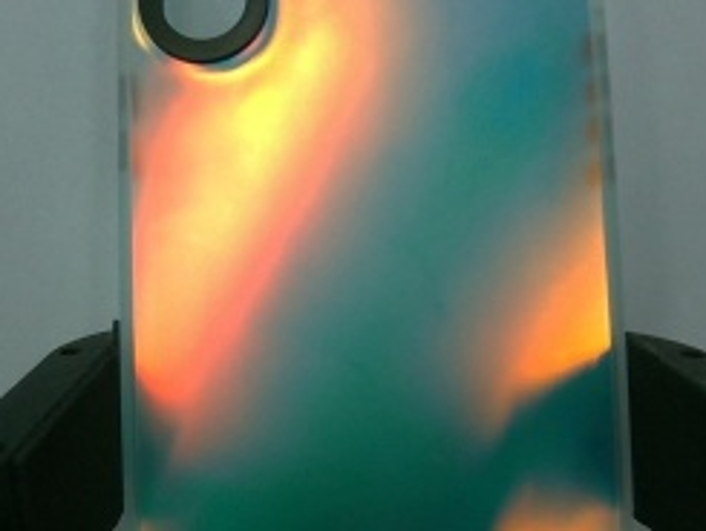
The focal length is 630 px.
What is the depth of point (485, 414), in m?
0.086
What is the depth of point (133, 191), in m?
0.086
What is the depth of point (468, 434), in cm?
8.6
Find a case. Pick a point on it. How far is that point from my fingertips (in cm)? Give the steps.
Where the fingertips would meet: pixel (373, 365), depth ≈ 11.4 cm
Case: pixel (373, 336), depth ≈ 8.6 cm
Forward = object depth - fingertip depth = 8.6 - 11.4 = -2.8 cm
Right of the fingertips ≈ -0.2 cm
Down from the fingertips ≈ -0.6 cm
Total distance = sqrt(forward^2 + right^2 + down^2) = sqrt((-2.8)^2 + (-0.2)^2 + (-0.6)^2) = 2.9 cm
